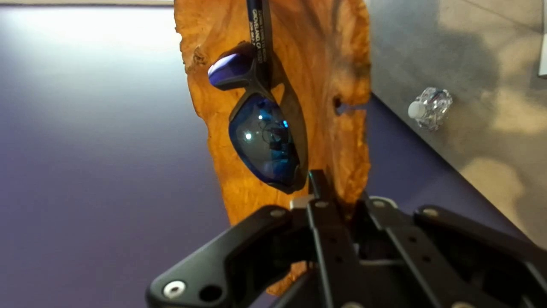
Question: How far back from the lens is the spot at pixel x=52, y=247?
Answer: 42.6 cm

Question: the depth at the spot at pixel x=51, y=174?
Answer: 52.4 cm

Question: How far off is the spot at pixel x=186, y=210 from whoever took this picture?
Answer: 48.3 cm

Question: What's the distance to the spot at pixel x=460, y=112 from the camera position?
Answer: 51.3 cm

Question: In this picture, how far from the camera is the spot at pixel x=321, y=208?
Answer: 12.5 cm

Question: Estimate depth: the spot at pixel x=57, y=241.
Answer: 43.4 cm

